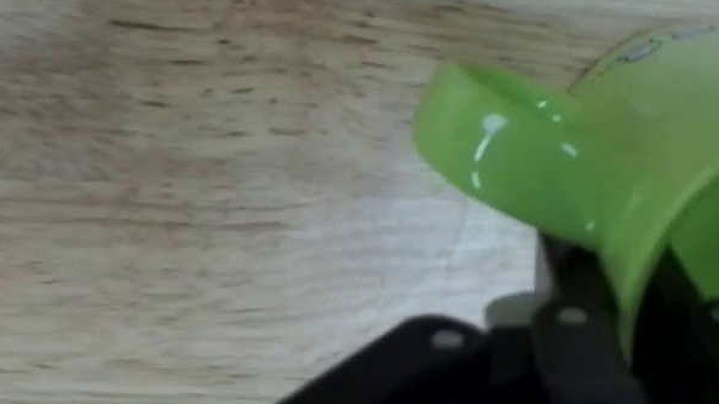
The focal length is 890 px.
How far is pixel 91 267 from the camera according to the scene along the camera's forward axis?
23.6cm

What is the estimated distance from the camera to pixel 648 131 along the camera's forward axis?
0.16 metres

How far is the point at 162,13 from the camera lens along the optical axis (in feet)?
0.70

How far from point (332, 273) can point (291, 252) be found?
0.040 ft

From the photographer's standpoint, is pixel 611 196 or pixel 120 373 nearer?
pixel 611 196

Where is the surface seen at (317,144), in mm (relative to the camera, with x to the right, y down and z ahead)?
(-10, -15, 225)

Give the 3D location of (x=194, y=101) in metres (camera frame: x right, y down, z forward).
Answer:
(-0.040, -0.025, 0.221)

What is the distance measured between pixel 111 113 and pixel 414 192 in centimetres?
7.7

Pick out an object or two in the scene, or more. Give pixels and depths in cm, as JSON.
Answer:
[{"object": "handle", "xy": [523, 154], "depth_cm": 15.9}]

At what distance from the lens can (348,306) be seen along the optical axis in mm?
240

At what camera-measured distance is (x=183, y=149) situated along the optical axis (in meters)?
0.23

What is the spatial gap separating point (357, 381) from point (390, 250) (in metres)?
0.12

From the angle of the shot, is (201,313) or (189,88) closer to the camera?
(189,88)

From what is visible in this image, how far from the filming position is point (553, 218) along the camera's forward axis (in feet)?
0.51

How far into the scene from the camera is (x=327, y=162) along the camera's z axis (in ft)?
0.74

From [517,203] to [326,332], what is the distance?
0.10 m

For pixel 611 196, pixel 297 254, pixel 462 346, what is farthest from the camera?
pixel 297 254

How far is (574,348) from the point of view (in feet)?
0.39
